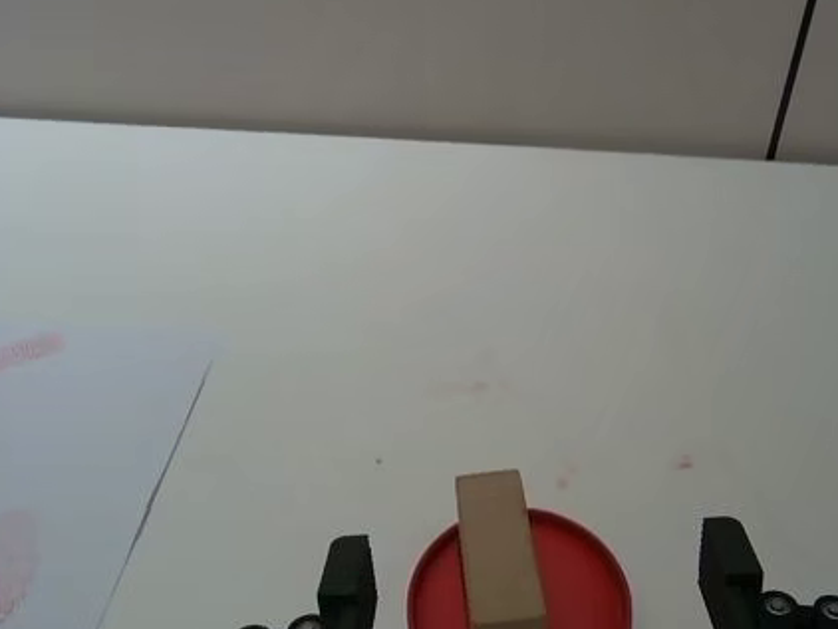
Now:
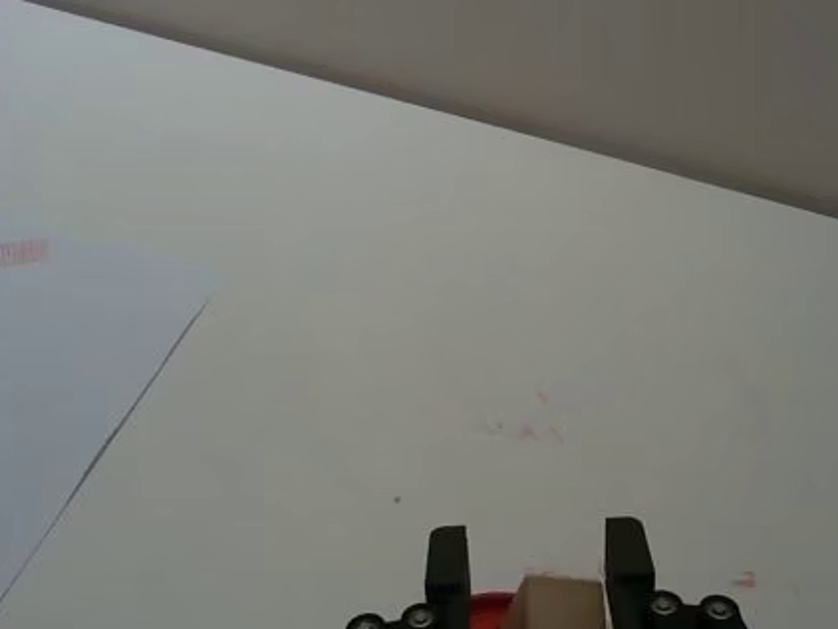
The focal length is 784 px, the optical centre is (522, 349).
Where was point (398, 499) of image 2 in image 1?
[379, 465]
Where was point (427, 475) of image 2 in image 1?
[401, 441]
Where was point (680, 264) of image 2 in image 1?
[587, 226]
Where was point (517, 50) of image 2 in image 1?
[405, 72]
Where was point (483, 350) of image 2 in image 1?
[428, 331]
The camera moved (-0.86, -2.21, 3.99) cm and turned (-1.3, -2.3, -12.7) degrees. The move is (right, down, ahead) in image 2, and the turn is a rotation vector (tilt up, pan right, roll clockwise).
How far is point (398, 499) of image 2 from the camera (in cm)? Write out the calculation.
In image 1: (379, 465)
Lens distortion: small
Without the rotation = (379, 465) rotated by (1.3, 2.3, 12.7) degrees = (392, 416)
Disparity in y = 416 - 499 = -83 px
Pixels from centre = 416 - 349 = 67 px
Depth = (focal length * move down - pixels from centre * move ahead) / disparity = (784 * (-2.21) - 67 * 3.99) / (-83) = (-1732.64 - 267.33) / (-83) = -1999.97 / (-83) = 24.1 cm
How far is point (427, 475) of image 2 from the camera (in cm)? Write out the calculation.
In image 1: (401, 441)
Lens distortion: small
Without the rotation = (401, 441) rotated by (1.3, 2.3, 12.7) degrees = (418, 398)
Disparity in y = 398 - 475 = -77 px
Pixels from centre = 398 - 349 = 49 px
Depth = (focal length * move down - pixels from centre * move ahead) / disparity = (784 * (-2.21) - 49 * 3.99) / (-77) = (-1732.64 - 195.51) / (-77) = -1928.15 / (-77) = 25.0 cm
